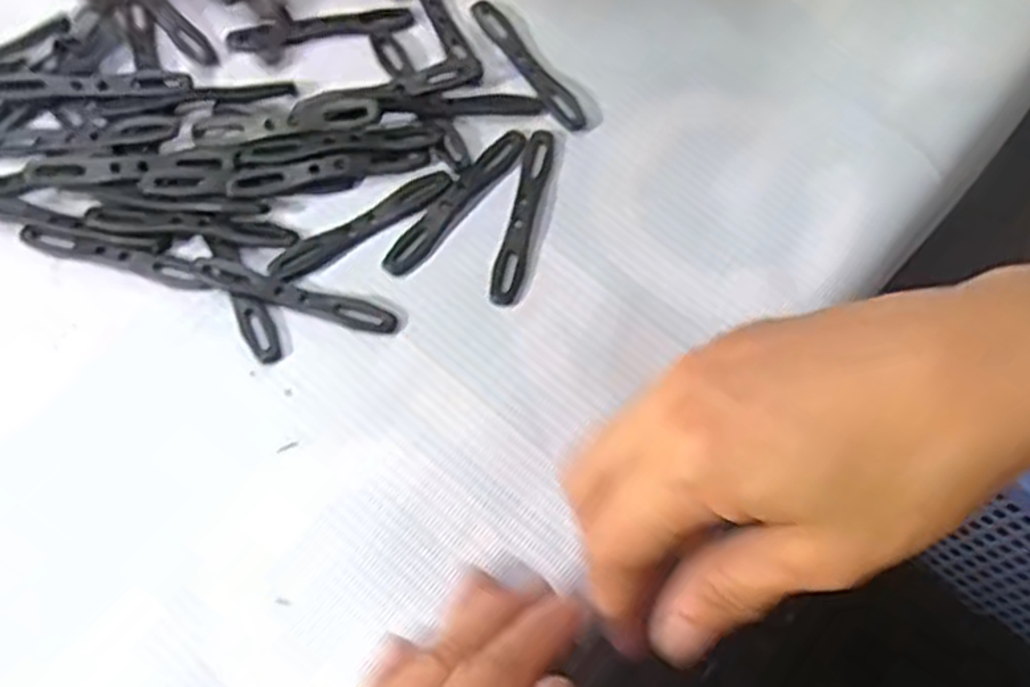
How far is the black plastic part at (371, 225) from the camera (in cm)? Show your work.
Edges: (270, 276), (451, 177)
Real size ≈ 7.0 cm
Apparent size = √((451 − 270)² + (276 − 177)²) = 206 px
Focal length ≈ 920 px
Depth = focal length × real size ÷ apparent size = 920 × 7.0 ÷ 206 = 31.3 cm
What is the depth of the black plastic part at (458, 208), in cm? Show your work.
Edges: (521, 133), (389, 274)
Real size ≈ 6.6 cm
Apparent size = √((521 − 389)² + (274 − 133)²) = 193 px
Depth = focal length × real size ÷ apparent size = 920 × 6.6 ÷ 193 = 31.5 cm
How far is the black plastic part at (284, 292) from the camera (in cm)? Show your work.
Edges: (191, 266), (400, 325)
Real size ≈ 7.1 cm
Apparent size = √((400 − 191)² + (325 − 266)²) = 217 px
Depth = focal length × real size ÷ apparent size = 920 × 7.1 ÷ 217 = 30.1 cm
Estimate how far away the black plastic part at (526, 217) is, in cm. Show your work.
Edges: (546, 131), (501, 306)
Real size ≈ 6.2 cm
Apparent size = √((546 − 501)² + (306 − 131)²) = 181 px
Depth = focal length × real size ÷ apparent size = 920 × 6.2 ÷ 181 = 31.5 cm
